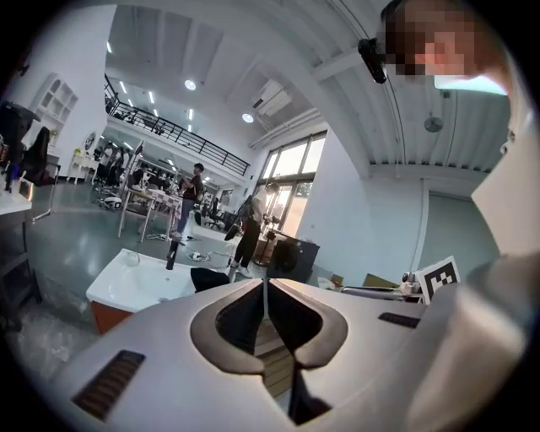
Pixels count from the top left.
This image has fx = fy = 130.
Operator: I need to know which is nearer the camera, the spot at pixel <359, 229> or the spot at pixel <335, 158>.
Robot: spot at pixel <359, 229>
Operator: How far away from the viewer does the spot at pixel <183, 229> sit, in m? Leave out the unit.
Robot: 2.32
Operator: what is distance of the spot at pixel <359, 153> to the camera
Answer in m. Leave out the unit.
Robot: 1.63
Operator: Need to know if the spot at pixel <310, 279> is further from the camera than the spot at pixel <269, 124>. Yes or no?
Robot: no
